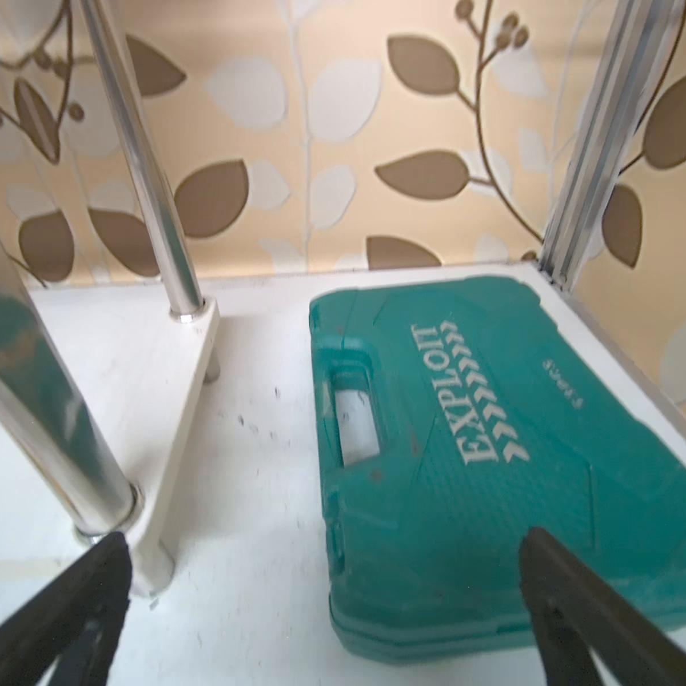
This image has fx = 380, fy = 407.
Forward distance along the gripper's pointing direction, fingertips to the green tool case at (501,444)?
(A) 3.8 in
(B) 7.2 in
Answer: (A) 3.8 in
Determine the left-right offset of the green tool case at (501,444) from the fingertips.
(A) left by 3.8 in
(B) right by 3.8 in
Answer: (B) right by 3.8 in
